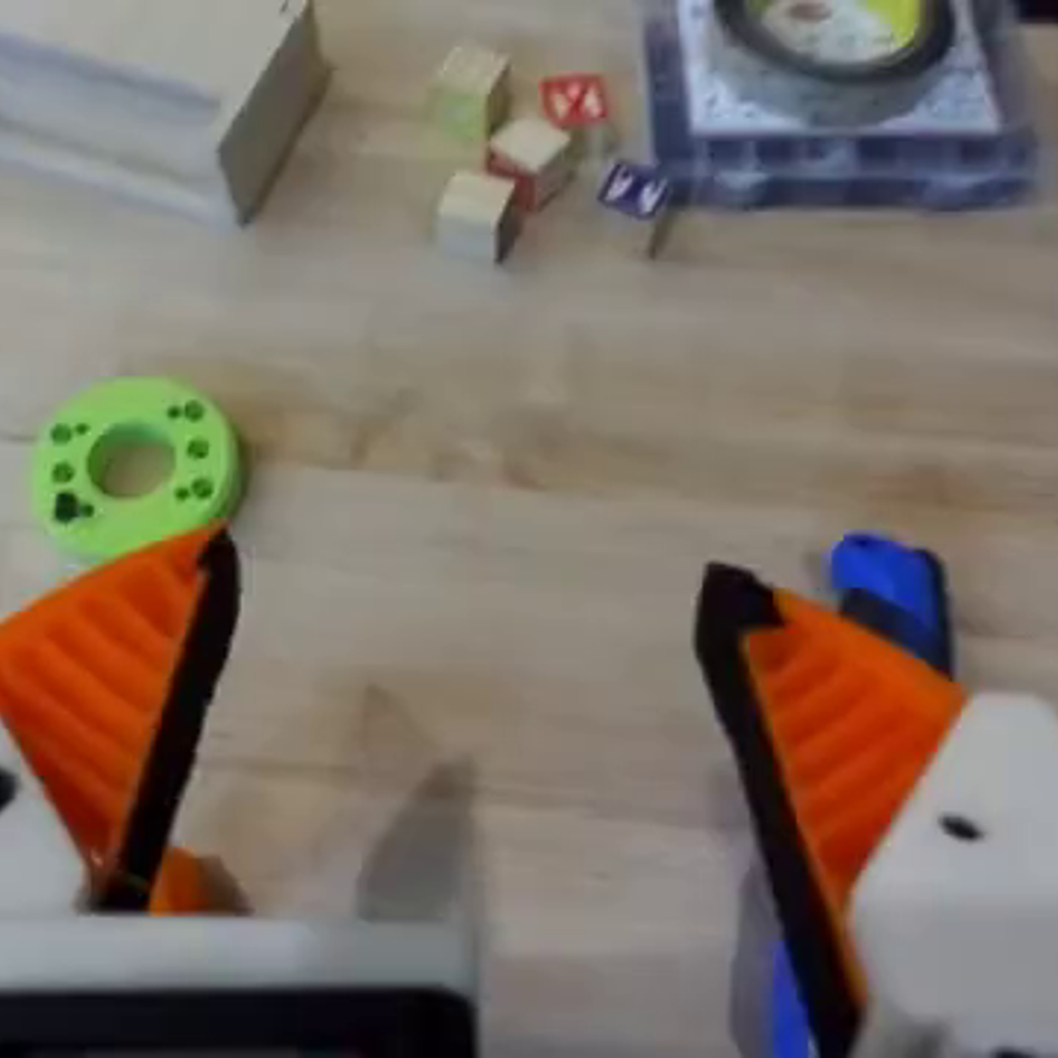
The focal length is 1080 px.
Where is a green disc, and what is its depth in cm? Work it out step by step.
Position in the image: (139, 421)
Edges: (33, 497), (230, 428)
Apparent span = √((230 - 33)² + (497 - 428)²) = 209 px
Actual span ≈ 8.6 cm
Distance from the camera = focal length · actual span / apparent span = 1080 · 8.6 / 209 = 44.4 cm
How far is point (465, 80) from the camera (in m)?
0.54
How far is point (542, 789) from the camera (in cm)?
41.7
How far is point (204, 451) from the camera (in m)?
0.47
